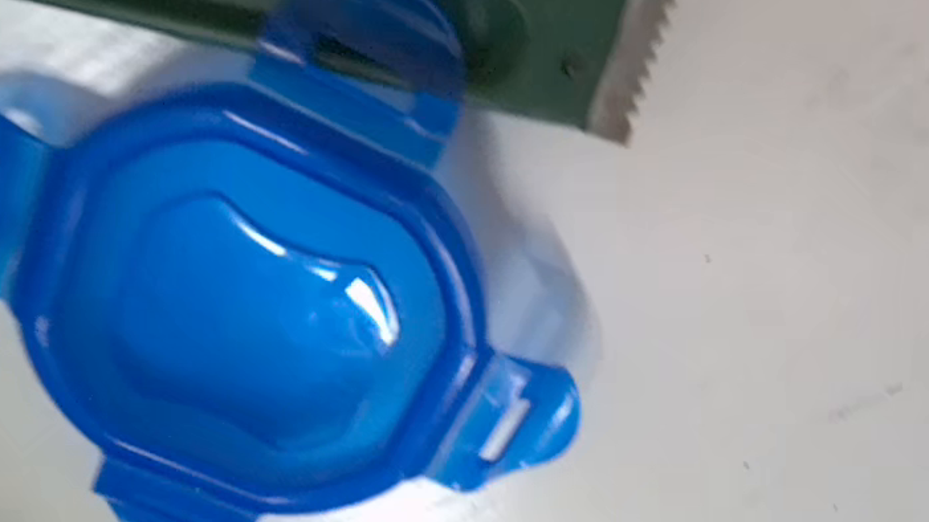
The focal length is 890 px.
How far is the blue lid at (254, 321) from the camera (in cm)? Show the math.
Actual span ≈ 8.0 cm
Edge pixels: (175, 93), (320, 511)
Span in pixels = √((320 - 175)² + (511 - 93)²) = 442 px
Distance from the camera = focal length · actual span / span in pixels = 890 · 8.0 / 442 = 16.1 cm
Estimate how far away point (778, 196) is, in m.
0.18
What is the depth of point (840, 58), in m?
0.17
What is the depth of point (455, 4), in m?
0.14
